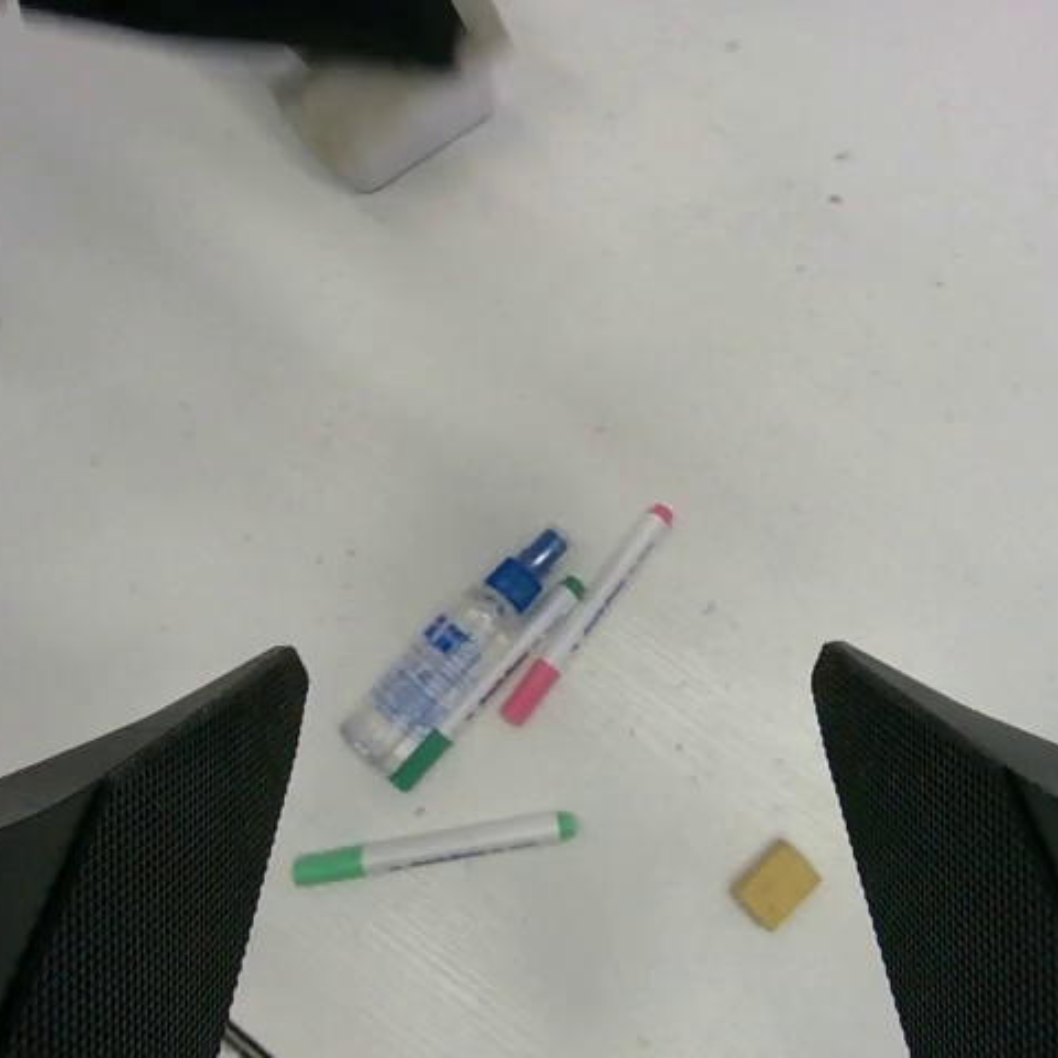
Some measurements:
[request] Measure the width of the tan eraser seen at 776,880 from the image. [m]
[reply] For the tan eraser seen at 776,880, the width is 0.033 m.
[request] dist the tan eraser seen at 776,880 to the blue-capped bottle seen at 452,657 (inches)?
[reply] The straight-line distance between the tan eraser seen at 776,880 and the blue-capped bottle seen at 452,657 is 6.6 in.
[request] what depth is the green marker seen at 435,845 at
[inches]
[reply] The distance between the lens and the green marker seen at 435,845 is 14.6 in.
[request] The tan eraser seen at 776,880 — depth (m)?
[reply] The estimated depth of the tan eraser seen at 776,880 from the camera is 0.370 m.
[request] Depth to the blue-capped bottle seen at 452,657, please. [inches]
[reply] The blue-capped bottle seen at 452,657 lies at roughly 14.9 in from the camera.
